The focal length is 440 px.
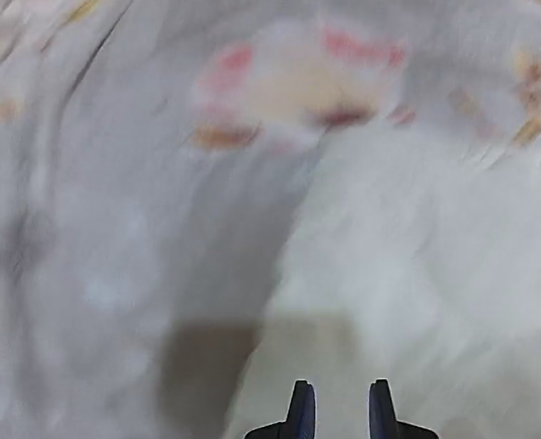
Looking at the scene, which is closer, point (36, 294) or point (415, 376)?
point (415, 376)

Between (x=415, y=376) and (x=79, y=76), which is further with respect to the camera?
(x=79, y=76)

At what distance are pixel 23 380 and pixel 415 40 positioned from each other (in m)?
0.434

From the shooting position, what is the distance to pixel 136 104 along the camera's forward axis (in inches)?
14.32

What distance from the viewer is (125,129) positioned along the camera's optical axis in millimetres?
345

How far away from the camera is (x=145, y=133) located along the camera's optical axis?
341 millimetres

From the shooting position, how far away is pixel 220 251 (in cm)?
27.4

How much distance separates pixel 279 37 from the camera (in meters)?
0.397

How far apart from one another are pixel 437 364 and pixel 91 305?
0.204m

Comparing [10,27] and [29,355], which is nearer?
[29,355]

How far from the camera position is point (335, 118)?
349 mm

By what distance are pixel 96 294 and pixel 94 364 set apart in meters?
0.045

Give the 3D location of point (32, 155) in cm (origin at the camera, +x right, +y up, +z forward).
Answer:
(-19.5, 5.7, 31.7)

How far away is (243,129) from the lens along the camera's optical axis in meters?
0.341

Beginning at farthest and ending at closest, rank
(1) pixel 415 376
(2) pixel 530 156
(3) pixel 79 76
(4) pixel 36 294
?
(3) pixel 79 76 → (2) pixel 530 156 → (4) pixel 36 294 → (1) pixel 415 376

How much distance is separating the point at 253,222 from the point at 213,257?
36 millimetres

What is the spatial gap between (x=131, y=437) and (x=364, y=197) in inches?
7.77

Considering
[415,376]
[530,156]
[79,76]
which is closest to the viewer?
[415,376]

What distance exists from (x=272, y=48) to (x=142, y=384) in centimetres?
30.9

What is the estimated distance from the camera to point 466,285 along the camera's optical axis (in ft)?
0.747

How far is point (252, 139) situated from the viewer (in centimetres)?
33.4

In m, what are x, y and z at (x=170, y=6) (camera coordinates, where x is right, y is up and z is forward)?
(-0.117, 0.238, 0.436)

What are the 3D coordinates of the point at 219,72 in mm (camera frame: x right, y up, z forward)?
(-49, 134, 382)
